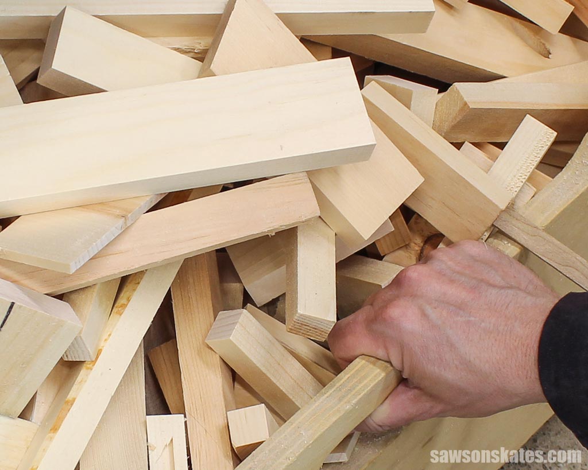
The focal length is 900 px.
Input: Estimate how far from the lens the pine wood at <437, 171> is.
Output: roughly 0.653 metres
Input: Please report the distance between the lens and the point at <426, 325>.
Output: roughly 0.580 metres
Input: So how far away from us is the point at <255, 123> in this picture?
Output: roughly 0.558 metres
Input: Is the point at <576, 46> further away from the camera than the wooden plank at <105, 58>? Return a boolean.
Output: true
